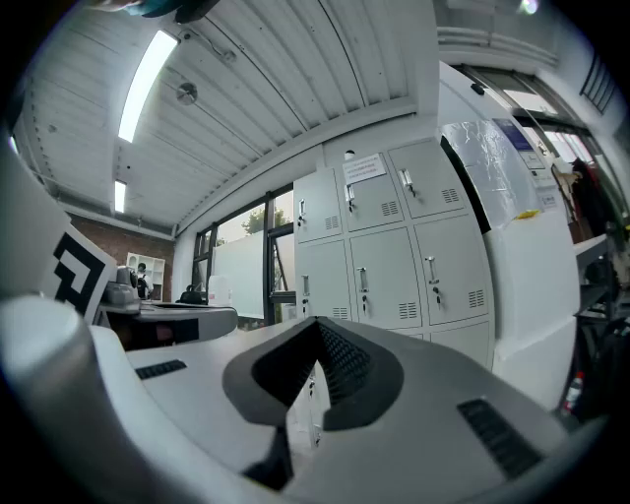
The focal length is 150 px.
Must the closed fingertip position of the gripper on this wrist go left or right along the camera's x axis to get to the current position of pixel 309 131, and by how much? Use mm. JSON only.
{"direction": "left", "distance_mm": 85}

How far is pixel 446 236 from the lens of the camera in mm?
500

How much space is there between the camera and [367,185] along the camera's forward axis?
70.8cm

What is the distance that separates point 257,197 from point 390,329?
2.562 metres

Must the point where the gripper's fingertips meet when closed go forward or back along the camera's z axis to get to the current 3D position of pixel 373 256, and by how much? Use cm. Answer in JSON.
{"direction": "forward", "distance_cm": 52.4}

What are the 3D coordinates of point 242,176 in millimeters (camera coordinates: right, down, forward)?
(-1164, -1105, 2069)

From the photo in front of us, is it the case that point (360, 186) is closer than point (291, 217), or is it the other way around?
point (360, 186)

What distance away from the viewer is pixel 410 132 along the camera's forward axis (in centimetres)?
109.3

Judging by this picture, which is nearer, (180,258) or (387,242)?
(387,242)

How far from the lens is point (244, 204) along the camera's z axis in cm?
254.3

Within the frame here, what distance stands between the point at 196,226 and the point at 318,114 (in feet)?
12.343

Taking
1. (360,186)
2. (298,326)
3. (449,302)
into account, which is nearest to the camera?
(298,326)

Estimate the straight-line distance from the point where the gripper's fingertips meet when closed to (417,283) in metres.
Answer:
0.594

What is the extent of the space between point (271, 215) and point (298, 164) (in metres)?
0.830

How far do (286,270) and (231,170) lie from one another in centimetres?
184.6

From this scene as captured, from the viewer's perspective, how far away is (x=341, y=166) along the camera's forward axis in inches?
31.85

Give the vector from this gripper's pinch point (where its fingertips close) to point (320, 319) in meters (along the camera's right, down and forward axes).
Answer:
(0.010, 0.002, 0.000)

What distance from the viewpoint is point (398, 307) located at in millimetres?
539

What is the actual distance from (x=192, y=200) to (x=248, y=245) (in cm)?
190.7

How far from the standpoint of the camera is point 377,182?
687mm

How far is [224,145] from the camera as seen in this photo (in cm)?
159.9

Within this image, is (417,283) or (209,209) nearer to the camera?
(417,283)

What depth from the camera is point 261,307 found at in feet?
6.287

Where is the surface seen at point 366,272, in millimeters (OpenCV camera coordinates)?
(218, 110, 632)

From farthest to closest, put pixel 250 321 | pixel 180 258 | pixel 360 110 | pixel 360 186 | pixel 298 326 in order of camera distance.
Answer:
pixel 180 258, pixel 250 321, pixel 360 110, pixel 360 186, pixel 298 326

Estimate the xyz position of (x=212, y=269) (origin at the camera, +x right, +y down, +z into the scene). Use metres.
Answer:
(-2.229, 0.468, 2.774)

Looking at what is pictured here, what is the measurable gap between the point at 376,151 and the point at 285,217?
5.090 feet
